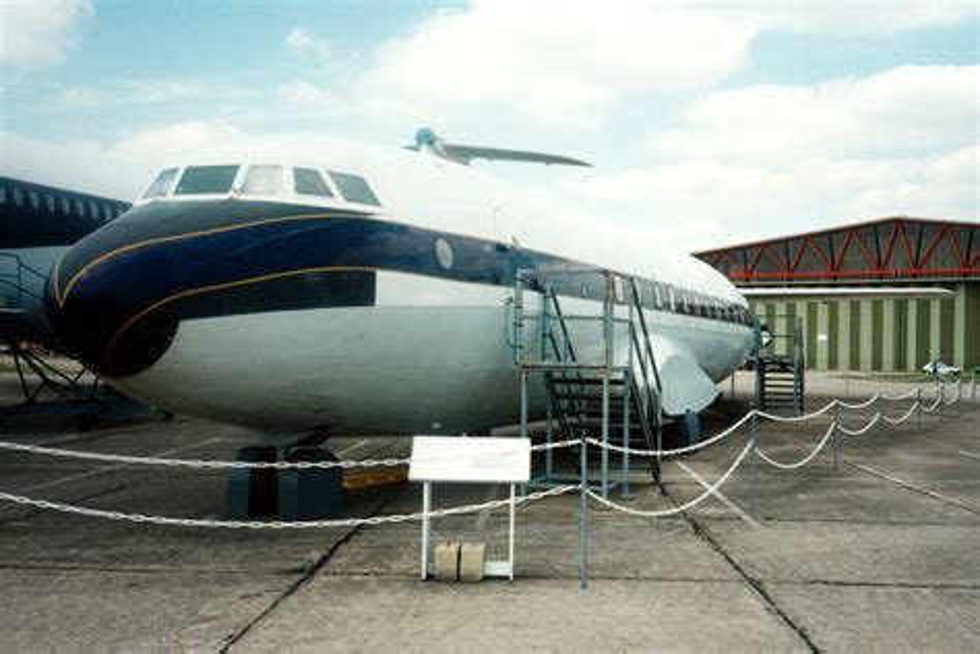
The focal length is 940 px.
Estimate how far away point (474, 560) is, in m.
7.762
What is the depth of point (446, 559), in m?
7.781
